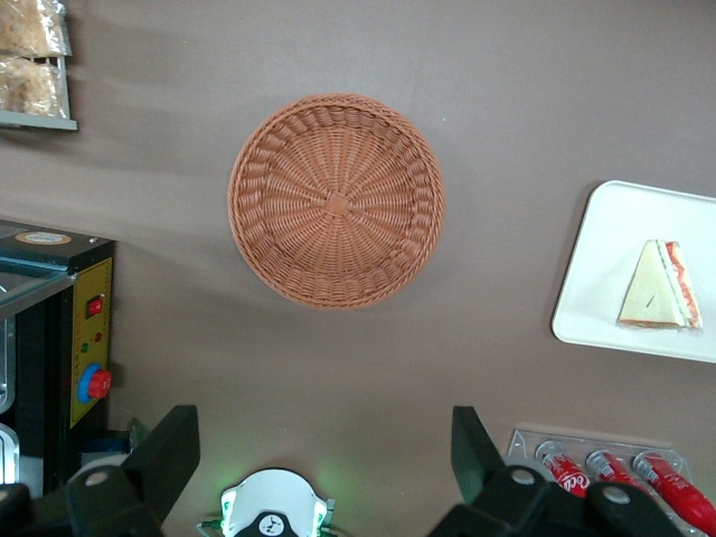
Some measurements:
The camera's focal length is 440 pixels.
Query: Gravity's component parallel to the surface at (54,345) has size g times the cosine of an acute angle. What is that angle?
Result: 63°
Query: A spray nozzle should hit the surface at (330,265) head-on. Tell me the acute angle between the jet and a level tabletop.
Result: 85°
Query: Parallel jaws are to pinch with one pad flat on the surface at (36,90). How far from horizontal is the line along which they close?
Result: 82°
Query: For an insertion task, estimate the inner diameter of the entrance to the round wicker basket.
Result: 28 centimetres
